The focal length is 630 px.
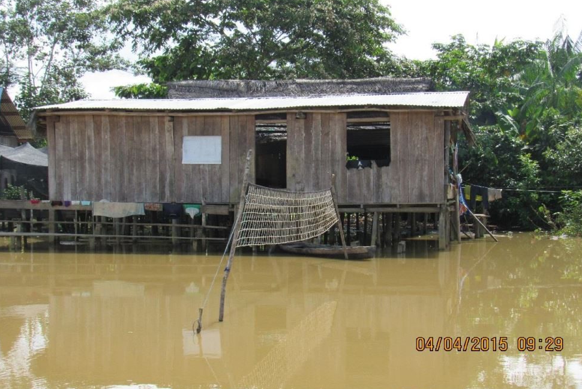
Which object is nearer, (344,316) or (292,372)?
(292,372)

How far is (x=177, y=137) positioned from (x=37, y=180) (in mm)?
6328

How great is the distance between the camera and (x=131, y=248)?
14196 mm

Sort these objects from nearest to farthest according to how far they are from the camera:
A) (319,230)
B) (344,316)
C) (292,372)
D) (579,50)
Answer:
(292,372) < (344,316) < (319,230) < (579,50)

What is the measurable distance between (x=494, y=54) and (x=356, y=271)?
11540mm

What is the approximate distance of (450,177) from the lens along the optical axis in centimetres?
1386

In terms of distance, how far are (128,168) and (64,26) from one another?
12.9 m

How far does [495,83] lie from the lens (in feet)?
64.1

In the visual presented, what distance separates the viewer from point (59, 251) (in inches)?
539

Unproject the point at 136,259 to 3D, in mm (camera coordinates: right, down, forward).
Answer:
(-3072, 1295, 12497)

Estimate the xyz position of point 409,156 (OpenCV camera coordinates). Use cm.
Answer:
(242, -77, 1281)

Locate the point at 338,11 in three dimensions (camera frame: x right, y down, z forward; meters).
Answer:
(1.50, -5.74, 19.66)

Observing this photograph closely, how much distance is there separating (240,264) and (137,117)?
4285 mm

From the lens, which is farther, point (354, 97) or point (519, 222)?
point (519, 222)

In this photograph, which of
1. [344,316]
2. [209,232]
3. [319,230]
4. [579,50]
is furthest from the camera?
[579,50]

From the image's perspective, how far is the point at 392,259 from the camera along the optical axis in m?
12.4

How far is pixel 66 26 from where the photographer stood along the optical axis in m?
24.1

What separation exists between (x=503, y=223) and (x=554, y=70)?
6.23 meters

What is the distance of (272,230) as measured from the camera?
408 inches

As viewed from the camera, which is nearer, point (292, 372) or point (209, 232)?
point (292, 372)

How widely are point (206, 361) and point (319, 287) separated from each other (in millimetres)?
3904

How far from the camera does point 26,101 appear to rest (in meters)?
23.1

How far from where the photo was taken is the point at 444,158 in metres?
12.8
